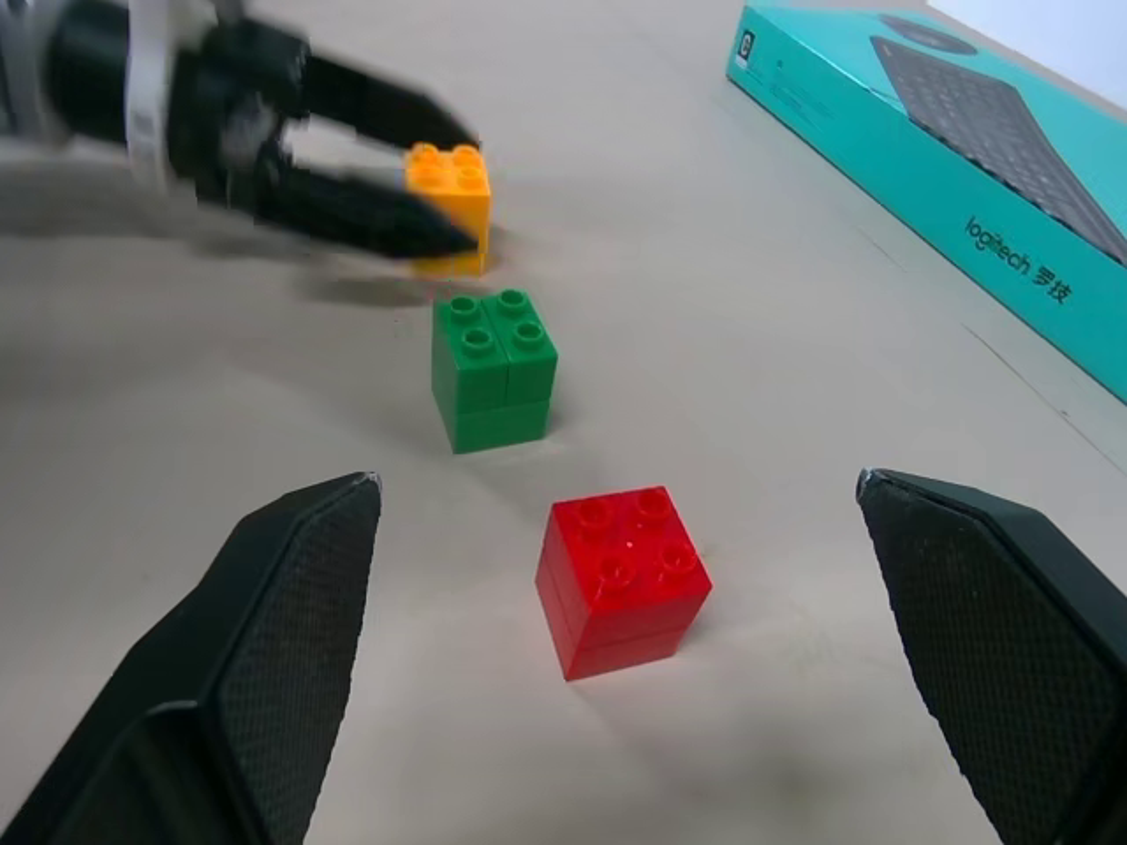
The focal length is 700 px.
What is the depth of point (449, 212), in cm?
25.7
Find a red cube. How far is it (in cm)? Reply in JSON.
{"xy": [618, 580], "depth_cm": 15.5}
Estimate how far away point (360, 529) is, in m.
0.092
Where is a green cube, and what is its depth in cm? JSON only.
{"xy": [493, 370], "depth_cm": 20.1}
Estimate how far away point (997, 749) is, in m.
0.071
